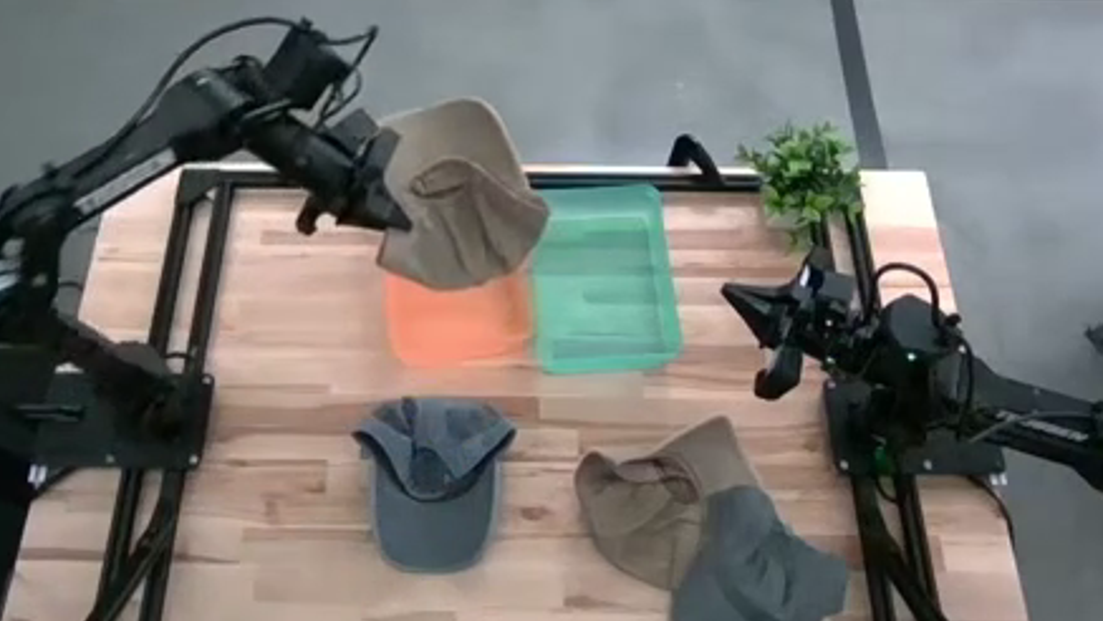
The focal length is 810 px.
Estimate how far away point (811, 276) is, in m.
0.93
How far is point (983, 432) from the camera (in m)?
0.91
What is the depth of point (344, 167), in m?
0.83
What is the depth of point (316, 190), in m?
0.83
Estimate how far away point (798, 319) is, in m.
0.88
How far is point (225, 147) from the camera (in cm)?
74.5
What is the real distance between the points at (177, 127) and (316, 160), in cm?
14.2
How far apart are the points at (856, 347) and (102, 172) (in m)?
0.76
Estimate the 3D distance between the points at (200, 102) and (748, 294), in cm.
60.1
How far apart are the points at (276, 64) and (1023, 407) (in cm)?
83.8
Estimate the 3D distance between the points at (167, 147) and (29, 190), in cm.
11.5
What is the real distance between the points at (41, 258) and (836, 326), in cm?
74.0
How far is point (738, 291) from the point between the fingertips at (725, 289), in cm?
1.5
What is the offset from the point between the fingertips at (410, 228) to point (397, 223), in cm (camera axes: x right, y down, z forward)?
-1.2, -0.4, -1.9
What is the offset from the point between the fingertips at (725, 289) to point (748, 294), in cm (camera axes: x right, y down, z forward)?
2.4, 0.6, -0.7
